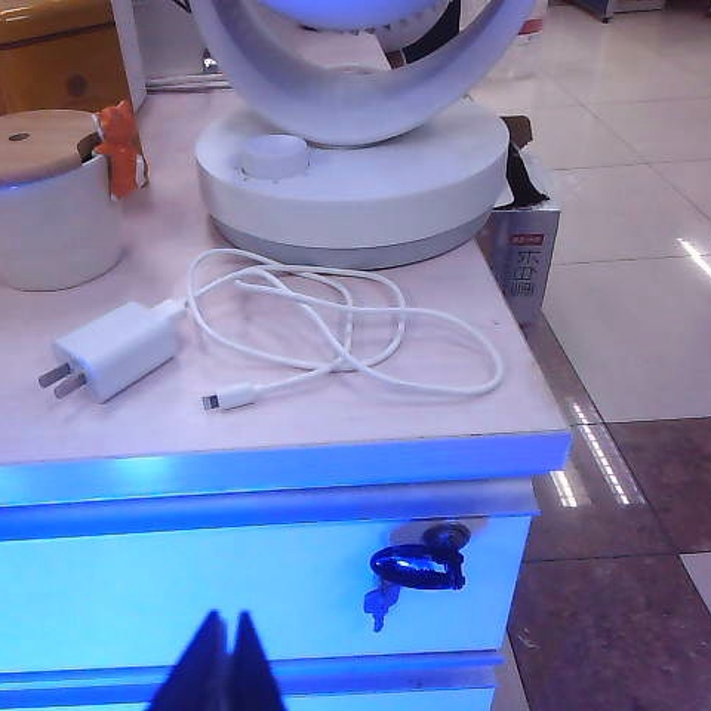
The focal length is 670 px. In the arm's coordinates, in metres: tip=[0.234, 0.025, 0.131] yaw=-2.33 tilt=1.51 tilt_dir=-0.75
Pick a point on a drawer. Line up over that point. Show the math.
Drawer: pixel (101, 600)
Spot straight below the gripper: below the picture
Gap right in the picture ~ -0.115 m
Gap up in the picture ~ 0.166 m
Picture right, in the arm's axes = (cos(yaw), sin(yaw)) = (cos(-2.33), sin(-2.33)) = (-0.688, -0.725)
Picture up, in the arm's axes = (-sin(yaw), cos(yaw)) = (0.725, -0.688)
Move = gap right * picture right + gap up * picture up = -0.115 * (-0.688, -0.725) + 0.166 * (0.725, -0.688) = (0.199, -0.031) m
Goal = tip + move = (0.234, 0.025) + (0.199, -0.031) = (0.433, -0.006) m
Distance to move = sqrt(0.199**2 + (-0.031)**2) = 0.201 m
Lined up before moving (within 0.02 m)? 0.201 >= 0.02, so no
